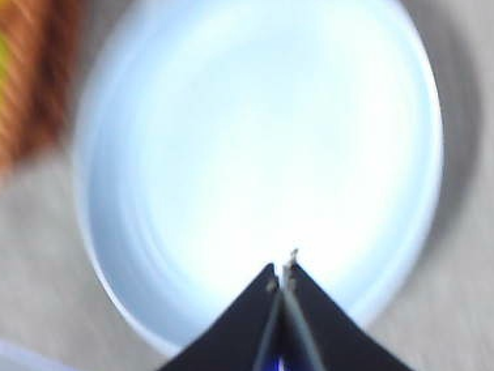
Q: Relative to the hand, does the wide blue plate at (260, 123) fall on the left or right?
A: left
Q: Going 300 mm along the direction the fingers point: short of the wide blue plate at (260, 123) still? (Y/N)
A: N
